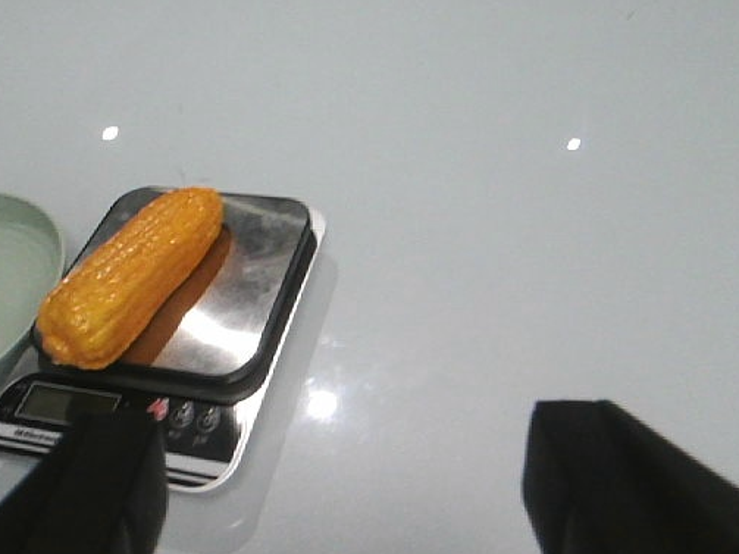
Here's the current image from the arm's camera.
Which lies at the greater depth: the surface at column 657, row 513 or the surface at column 74, row 0? The surface at column 74, row 0, by depth.
Length of the straight line joining the surface at column 135, row 481 and the surface at column 269, row 110? Answer in centimeters. approx 53.1 cm
How far is the surface at column 33, row 324 from me, looking through this camera? Answer in centimeters. Somewhere near 40.4 cm.
At what distance from the camera does the surface at column 184, row 360 appear? Answer in centimeters. Estimated at 37.5 cm.
